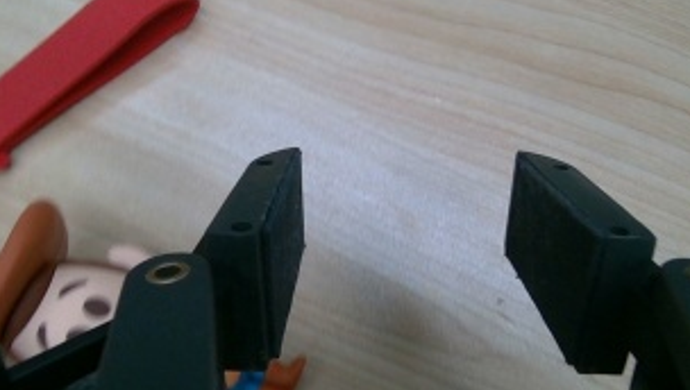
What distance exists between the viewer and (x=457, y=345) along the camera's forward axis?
0.428 feet

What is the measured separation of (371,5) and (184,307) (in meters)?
0.140

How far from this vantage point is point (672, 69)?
0.583 ft

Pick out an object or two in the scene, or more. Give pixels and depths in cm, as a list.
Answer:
- red strap [57, 71]: 13.6 cm

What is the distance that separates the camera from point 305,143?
0.486 feet

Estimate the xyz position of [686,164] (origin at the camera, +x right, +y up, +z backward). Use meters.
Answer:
(0.117, 0.010, -0.162)

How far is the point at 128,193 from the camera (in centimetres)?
13.6

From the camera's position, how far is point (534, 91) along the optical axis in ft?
0.544

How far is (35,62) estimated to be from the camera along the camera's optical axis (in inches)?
5.37

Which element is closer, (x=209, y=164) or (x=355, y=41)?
(x=209, y=164)

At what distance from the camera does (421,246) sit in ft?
0.459

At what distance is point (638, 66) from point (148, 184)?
6.84 inches

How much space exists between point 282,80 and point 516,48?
0.084m

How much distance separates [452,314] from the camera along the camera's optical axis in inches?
5.26

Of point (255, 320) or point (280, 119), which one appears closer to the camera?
point (255, 320)

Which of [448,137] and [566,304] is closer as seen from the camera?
[566,304]

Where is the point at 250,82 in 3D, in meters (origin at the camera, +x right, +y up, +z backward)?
(-0.029, 0.035, -0.154)

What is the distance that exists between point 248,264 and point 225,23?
0.114 meters
